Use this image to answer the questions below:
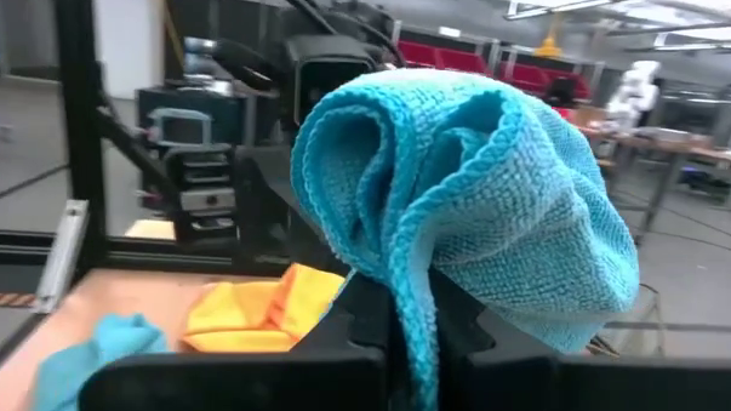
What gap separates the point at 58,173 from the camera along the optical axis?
3.054 meters

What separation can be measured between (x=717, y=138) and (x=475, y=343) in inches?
197.14

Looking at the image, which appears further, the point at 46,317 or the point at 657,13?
the point at 657,13

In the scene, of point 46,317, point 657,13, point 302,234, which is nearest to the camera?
point 302,234

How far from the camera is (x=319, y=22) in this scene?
252 mm

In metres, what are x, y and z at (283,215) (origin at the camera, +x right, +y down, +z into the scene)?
(-0.041, 0.005, 0.196)

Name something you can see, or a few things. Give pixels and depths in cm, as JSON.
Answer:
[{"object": "blue towel", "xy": [412, 304], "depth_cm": 7.5}]

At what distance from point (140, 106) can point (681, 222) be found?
5.189m

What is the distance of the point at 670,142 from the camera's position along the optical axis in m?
3.121

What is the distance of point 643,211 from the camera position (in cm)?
354.7

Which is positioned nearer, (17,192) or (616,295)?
(616,295)

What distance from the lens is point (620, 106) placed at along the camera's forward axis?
309.7 cm

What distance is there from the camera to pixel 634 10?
442.0 cm

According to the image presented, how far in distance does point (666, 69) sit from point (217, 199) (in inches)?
226.06

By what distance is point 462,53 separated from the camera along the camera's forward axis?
159.66 inches

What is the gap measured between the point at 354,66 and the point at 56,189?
3.419 m

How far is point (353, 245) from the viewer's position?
0.091m

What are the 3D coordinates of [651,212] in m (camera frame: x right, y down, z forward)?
(2.510, 0.064, 3.462)
